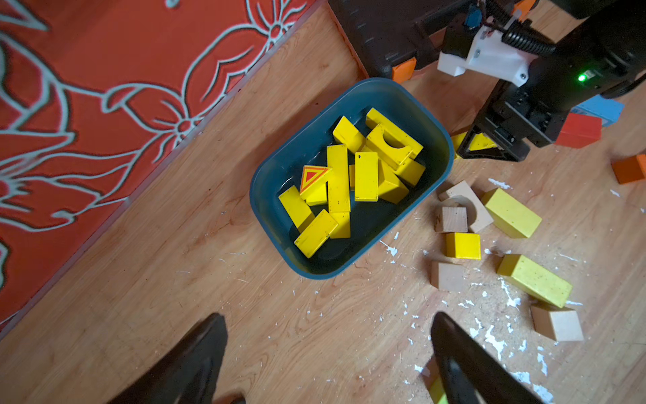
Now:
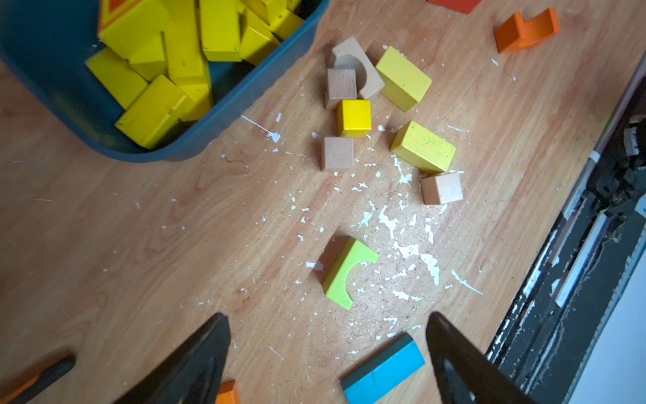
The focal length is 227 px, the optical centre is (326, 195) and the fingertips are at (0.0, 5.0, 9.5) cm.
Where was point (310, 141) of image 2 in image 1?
[421, 257]
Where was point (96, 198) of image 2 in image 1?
[270, 283]
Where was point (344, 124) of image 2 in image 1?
[456, 252]
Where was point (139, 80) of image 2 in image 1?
[307, 208]
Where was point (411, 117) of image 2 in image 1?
[518, 244]
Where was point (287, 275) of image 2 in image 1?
[397, 374]
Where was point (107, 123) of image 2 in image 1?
[285, 234]
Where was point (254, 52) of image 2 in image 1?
[385, 193]
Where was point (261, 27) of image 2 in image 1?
[392, 176]
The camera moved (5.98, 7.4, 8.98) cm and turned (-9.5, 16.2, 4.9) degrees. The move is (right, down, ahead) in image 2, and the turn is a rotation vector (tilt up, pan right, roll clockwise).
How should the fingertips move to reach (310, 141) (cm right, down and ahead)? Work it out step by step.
Match in image 1: (421, 257)
Lens distortion: small, but non-square pixels can throw off triangulation
Estimated depth ≈ 25.3 cm
Right of the camera ≈ -1.8 cm
Down from the camera ≈ -5.7 cm
From the fingertips = (right, down, depth) - fingertips = (-1.8, -5.7, 25.3) - (0.0, 5.0, 9.5) = (-1.8, -10.7, 15.8) cm
Between the fingers? no
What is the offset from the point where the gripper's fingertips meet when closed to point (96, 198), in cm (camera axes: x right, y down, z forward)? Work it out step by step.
Match in image 1: (270, 283)
Lens distortion: small
With the camera's turn undone = (270, 283) rotated by (9.5, -16.2, -4.9) degrees = (207, 256)
Shift in x = 207 - 96 = 111 px
Pixels from centre = 207 - 326 = -119 px
Depth = (focal length × move right - pixels from centre × move ahead) / shift = (227 × 5.98 - (-119) × 8.98) / 111 = (1357.46 - (-1068.62)) / 111 = 2426.08 / 111 = 21.9 cm
Right of the camera = (x - centre x) × depth / focal length = (96 - 326) × 21.9 / 227 = -22.2 cm
Down from the camera = (y - centre y) × depth / focal length = (198 - 195) × 21.9 / 227 = 0.3 cm
From the fingertips = (right, down, depth) - fingertips = (-22.2, 0.3, 21.9) - (0.0, 5.0, 9.5) = (-22.2, -4.7, 12.4) cm
Between the fingers? no
